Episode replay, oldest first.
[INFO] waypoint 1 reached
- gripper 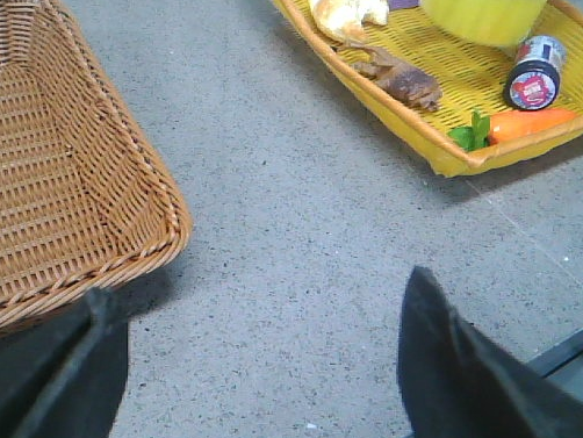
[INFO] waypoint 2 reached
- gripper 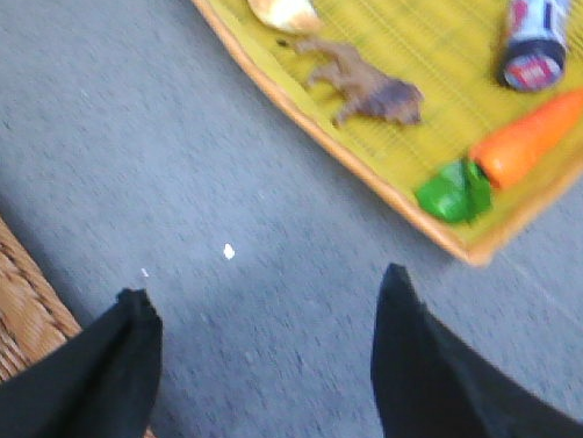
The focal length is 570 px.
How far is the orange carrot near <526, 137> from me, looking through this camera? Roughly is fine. The camera is 41cm from the orange carrot near <526, 137>.
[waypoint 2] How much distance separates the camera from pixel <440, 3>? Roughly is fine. Maybe 51cm.
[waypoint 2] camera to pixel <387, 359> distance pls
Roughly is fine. The camera is 12cm from pixel <387, 359>.
